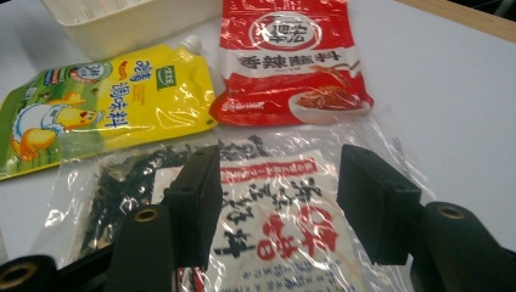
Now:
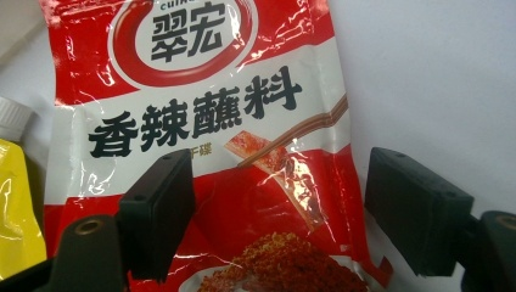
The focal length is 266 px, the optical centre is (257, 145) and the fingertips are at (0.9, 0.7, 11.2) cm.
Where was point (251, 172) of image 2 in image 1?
[322, 73]
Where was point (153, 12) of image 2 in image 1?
[273, 23]
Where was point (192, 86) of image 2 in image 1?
[288, 52]
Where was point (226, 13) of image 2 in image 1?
[307, 31]
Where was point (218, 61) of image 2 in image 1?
[301, 46]
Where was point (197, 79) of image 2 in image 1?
[291, 50]
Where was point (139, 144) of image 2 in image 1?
[262, 66]
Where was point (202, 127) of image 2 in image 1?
[294, 64]
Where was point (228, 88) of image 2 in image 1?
[305, 55]
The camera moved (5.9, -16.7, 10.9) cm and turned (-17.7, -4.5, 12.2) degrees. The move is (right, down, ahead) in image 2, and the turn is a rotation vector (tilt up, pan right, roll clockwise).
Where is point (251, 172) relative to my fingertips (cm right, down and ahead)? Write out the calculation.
Same point in image 1: (322, 73)
Lens distortion: small
Corrected for the turn = (322, 73) rotated by (17.7, 4.5, -12.2) degrees = (327, -47)
Parallax in y = -47 - 172 = -219 px
Pixels from centre = -47 - 145 = -192 px
Depth = (focal length * move down - pixels from centre * move ahead) / parallax = (266 * (-16.7) - (-192) * 10.9) / (-219) = (-4442.2 - (-2092.8)) / (-219) = -2349.4 / (-219) = 10.7 cm
Right of the camera = (x - centre x) * depth / focal length = (251 - 257) * 10.7 / 266 = -0.2 cm
Down from the camera = (y - centre y) * depth / focal length = (172 - 145) * 10.7 / 266 = 1.1 cm
Offset = (right, down, depth) - fingertips = (-0.2, 1.1, 10.7) - (0.9, 0.7, 11.2) = (-1.1, 0.4, -0.5) cm
Between the fingers? yes
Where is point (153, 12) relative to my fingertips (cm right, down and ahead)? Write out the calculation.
Same point in image 1: (273, 23)
Lens distortion: small
Corrected for the turn = (273, 23) rotated by (17.7, 4.5, -12.2) degrees = (258, -101)
Parallax in y = -101 - 12 = -113 px
Pixels from centre = -101 - 145 = -246 px
Depth = (focal length * move down - pixels from centre * move ahead) / parallax = (266 * (-16.7) - (-246) * 10.9) / (-113) = (-4442.2 - (-2681.4)) / (-113) = -1760.8 / (-113) = 15.6 cm
Right of the camera = (x - centre x) * depth / focal length = (153 - 257) * 15.6 / 266 = -6.1 cm
Down from the camera = (y - centre y) * depth / focal length = (12 - 145) * 15.6 / 266 = -7.8 cm
Offset = (right, down, depth) - fingertips = (-6.1, -7.8, 15.6) - (0.9, 0.7, 11.2) = (-7.0, -8.5, 4.4) cm
Between the fingers? no
